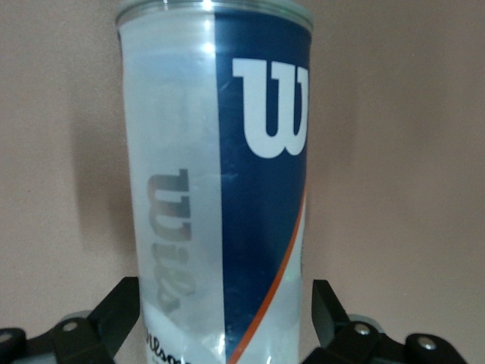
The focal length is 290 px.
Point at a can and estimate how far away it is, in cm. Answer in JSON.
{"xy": [216, 70], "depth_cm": 8.6}
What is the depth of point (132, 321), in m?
0.143
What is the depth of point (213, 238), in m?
0.097
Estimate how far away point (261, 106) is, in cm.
9.1
